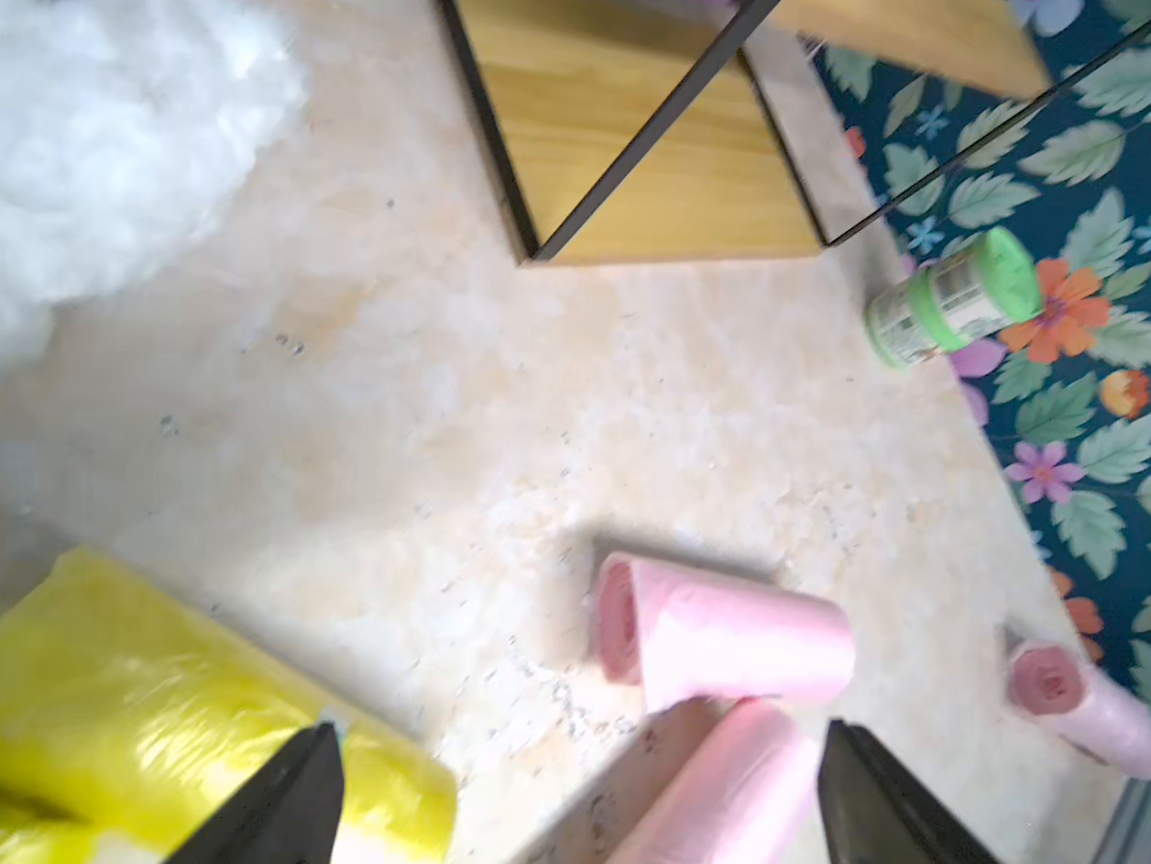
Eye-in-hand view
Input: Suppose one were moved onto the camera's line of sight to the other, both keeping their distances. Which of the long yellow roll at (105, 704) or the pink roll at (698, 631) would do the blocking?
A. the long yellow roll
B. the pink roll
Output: A.
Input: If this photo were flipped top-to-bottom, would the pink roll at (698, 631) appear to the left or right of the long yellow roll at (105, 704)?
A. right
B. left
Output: A.
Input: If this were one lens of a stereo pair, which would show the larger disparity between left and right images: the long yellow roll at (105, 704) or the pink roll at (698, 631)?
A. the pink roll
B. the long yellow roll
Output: B.
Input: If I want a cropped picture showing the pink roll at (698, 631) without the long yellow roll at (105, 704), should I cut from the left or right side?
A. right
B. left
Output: B.
